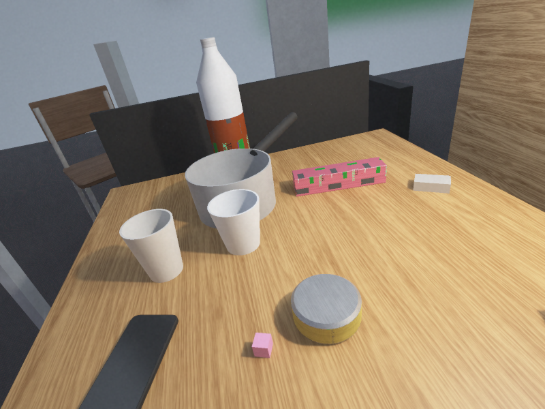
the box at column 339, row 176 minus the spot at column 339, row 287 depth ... 253 millimeters
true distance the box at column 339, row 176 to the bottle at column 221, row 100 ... 296 millimeters
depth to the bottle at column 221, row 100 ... 655 millimeters
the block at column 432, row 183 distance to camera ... 590 millimeters
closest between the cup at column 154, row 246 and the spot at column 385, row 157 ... The cup at column 154, row 246
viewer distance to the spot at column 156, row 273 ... 476 millimeters
